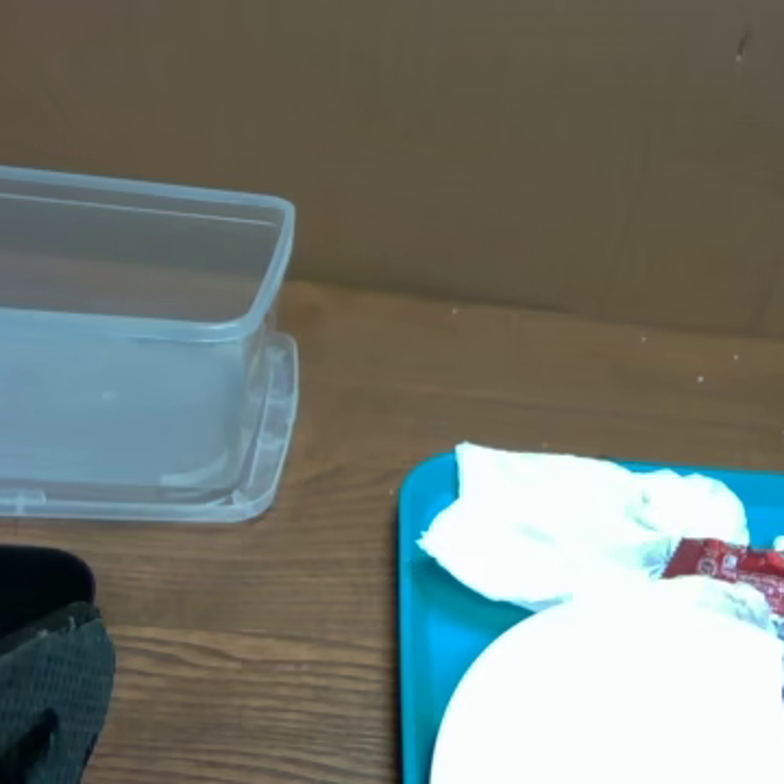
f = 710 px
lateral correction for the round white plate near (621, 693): right by 0.067m
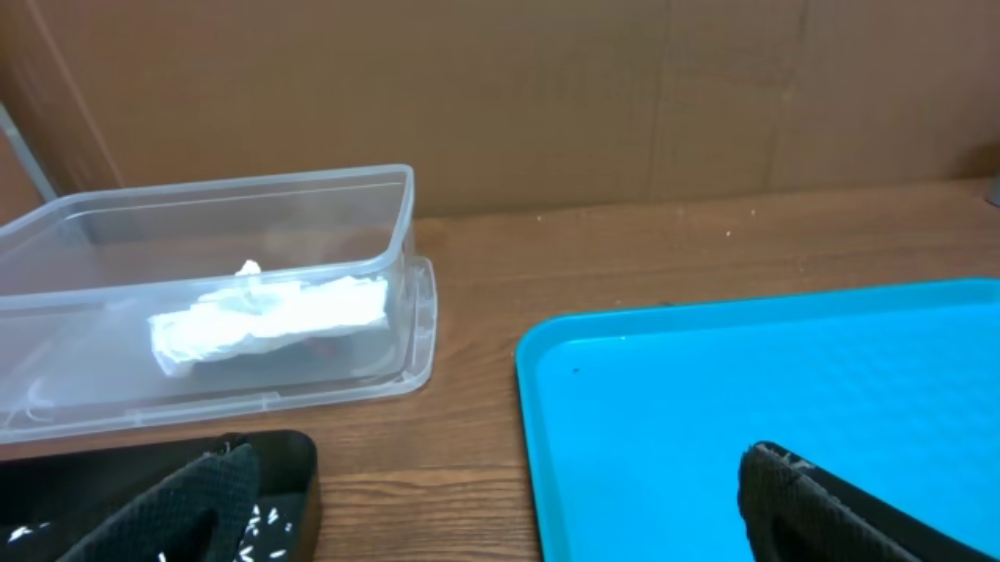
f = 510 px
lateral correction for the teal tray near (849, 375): right by 0.230m
